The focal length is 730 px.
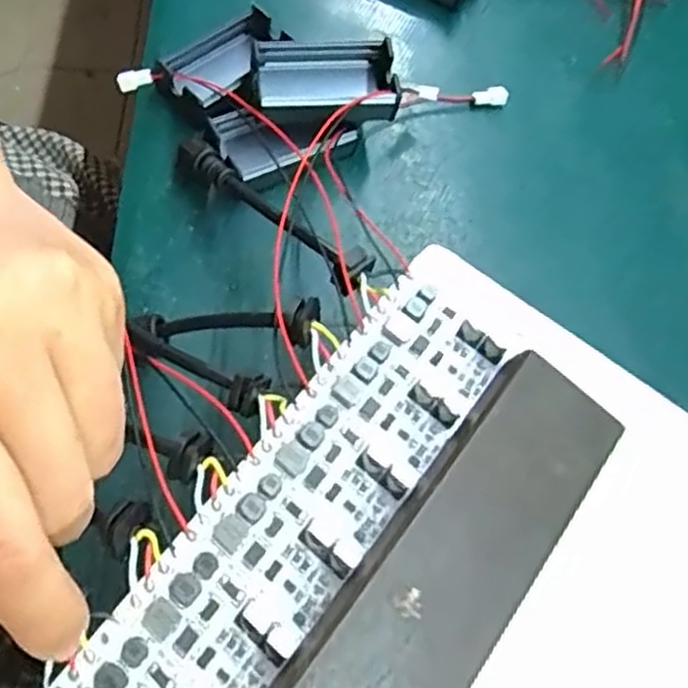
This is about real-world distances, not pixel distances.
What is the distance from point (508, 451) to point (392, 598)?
0.152ft

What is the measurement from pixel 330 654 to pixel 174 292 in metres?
0.125

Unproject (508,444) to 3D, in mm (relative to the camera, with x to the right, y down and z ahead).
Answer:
(39, 23, 198)

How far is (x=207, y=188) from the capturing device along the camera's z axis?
0.866 ft

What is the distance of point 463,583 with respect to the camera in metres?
0.185

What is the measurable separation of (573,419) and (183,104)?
0.586 feet

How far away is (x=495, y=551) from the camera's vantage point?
0.190 metres

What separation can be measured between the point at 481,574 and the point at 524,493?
0.073 feet

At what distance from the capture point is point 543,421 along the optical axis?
7.93 inches

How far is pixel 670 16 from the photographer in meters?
0.338

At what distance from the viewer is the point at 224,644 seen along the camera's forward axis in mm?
181

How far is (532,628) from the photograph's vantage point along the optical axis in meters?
0.199

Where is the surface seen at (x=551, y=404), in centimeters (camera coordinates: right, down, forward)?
(5.0, 1.3, 20.3)

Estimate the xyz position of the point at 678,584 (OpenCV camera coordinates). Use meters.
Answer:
(0.078, 0.055, 0.209)

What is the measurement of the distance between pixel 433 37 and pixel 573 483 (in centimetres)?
20.8

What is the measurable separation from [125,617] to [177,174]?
153mm

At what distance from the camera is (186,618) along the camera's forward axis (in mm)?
181

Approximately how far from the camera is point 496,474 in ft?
0.639
